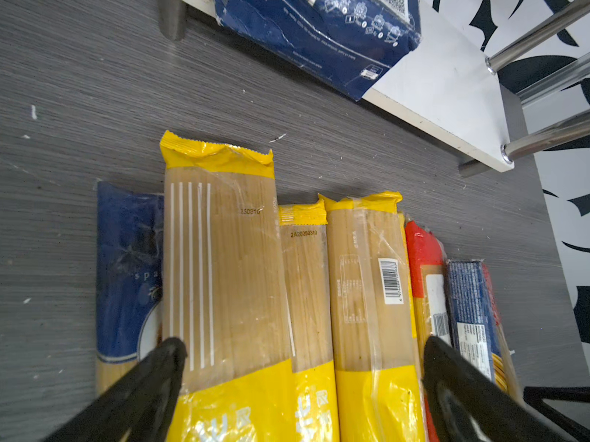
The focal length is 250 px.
Tell me the distance from the camera to the spot at (392, 37).
A) 52.3cm
B) 29.9cm
C) 17.1cm
D) 91.4cm
-> C
Roughly how far is the spot at (279, 113) from the spot at (215, 392) in the actual scene?
A) 11.8cm
B) 23.9cm
C) 97.2cm
D) 48.2cm
-> B
What's the z-distance of the spot at (215, 392) from the camera?
A) 24.8cm
B) 15.2cm
-> B
The spot at (279, 113) closer than 45cm to the lens?
A) Yes
B) No
-> A
From the camera's point of view, is the spot at (164, 366) or the spot at (543, 206) farther away?
A) the spot at (164, 366)
B) the spot at (543, 206)
-> B
For this image, determine the depth of the spot at (313, 415).
A) 18.9cm
B) 5.1cm
C) 9.8cm
-> A
